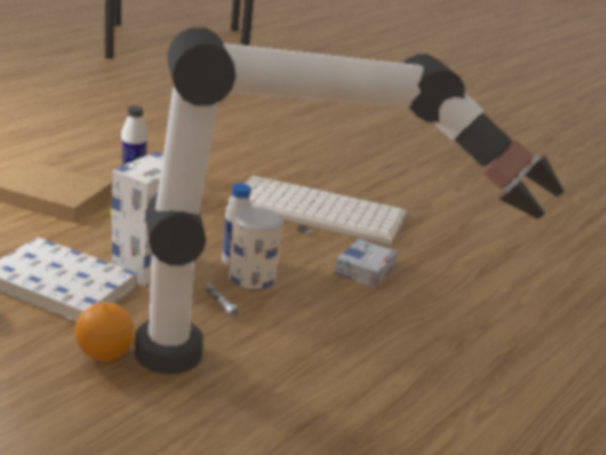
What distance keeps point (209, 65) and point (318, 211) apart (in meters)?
0.651

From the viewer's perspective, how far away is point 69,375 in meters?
1.029

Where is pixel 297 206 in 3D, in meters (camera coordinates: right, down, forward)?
(-0.012, -0.037, 1.524)

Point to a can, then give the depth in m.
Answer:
[256,248], 1.235 m

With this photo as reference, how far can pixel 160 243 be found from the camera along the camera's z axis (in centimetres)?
97.2

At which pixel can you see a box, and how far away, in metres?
(366, 262), 1.333 metres

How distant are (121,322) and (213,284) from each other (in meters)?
0.254

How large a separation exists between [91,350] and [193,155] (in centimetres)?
29.2

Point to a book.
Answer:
[58,277]

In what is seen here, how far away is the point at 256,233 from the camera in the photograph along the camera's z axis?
122.4cm

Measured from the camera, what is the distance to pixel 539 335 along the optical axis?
1263 millimetres

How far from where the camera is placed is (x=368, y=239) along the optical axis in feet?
4.818

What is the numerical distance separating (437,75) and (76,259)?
0.586 meters

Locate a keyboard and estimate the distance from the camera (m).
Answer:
(328, 210), 1.520 m

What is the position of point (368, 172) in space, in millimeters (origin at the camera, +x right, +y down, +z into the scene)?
(130, -112, 1743)

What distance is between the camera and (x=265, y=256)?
4.089 feet

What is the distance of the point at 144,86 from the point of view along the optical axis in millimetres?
2099

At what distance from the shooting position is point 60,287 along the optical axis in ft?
3.823
